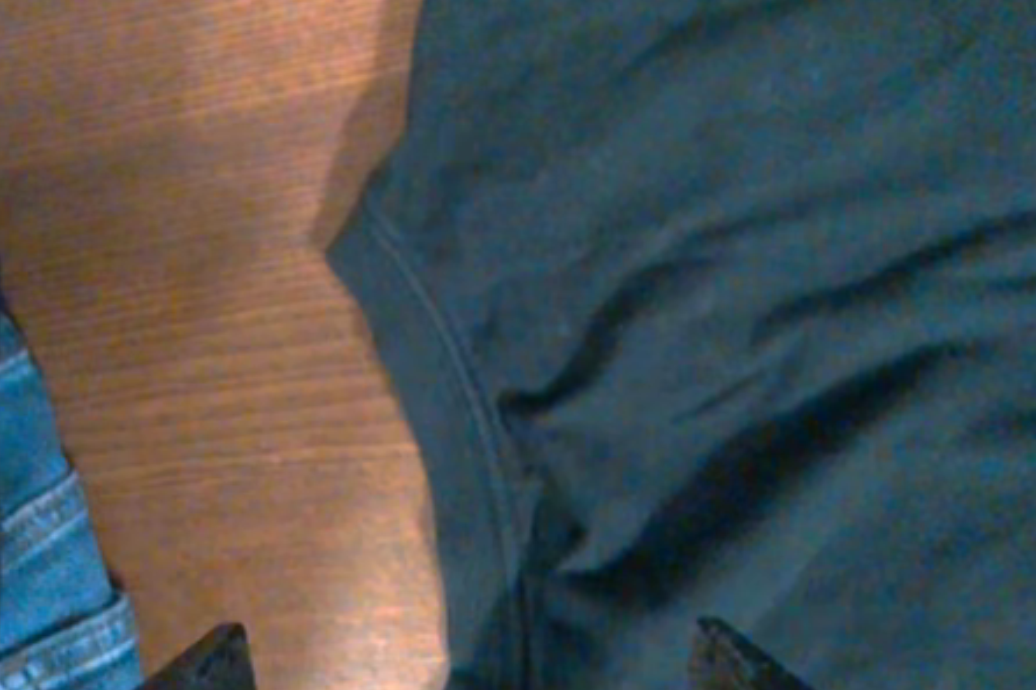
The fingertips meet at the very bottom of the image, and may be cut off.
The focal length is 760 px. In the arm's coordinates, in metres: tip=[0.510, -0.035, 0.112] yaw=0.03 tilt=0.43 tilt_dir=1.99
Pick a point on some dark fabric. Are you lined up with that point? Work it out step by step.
Dark fabric: at (777, 245)
Where the gripper would land: (544, 493)
Gap right in the picture ≈ 0.059 m
Gap up in the picture ≈ 0.067 m
Picture right, in the arm's axes = (cos(yaw), sin(yaw)) = (cos(0.03), sin(0.03)) = (1.000, 0.030)
Picture up, in the arm's axes = (-sin(yaw), cos(yaw)) = (-0.030, 1.000)
Move = gap right × picture right + gap up × picture up = 0.059 × (1.000, 0.030) + 0.067 × (-0.030, 1.000) = (0.057, 0.069) m
Target = tip + move = (0.510, -0.035) + (0.057, 0.069) = (0.567, 0.034) m
Distance to move = √(0.057² + 0.069²) = 0.089 m
Lined up (within 0.02 m)? 0.089 ≥ 0.02, so no
